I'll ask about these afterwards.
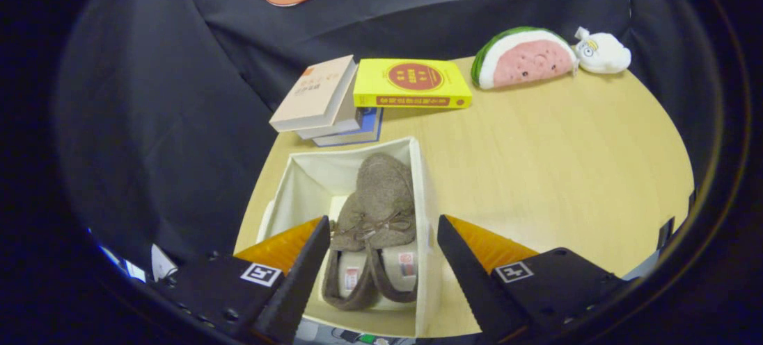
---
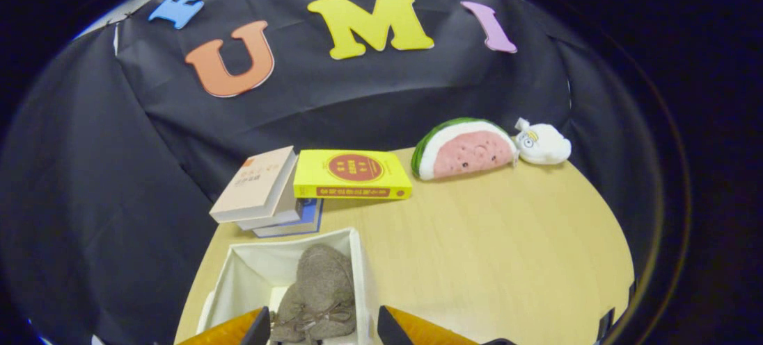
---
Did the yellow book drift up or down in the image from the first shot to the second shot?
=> Down.
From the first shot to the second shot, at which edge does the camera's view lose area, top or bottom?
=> Bottom.
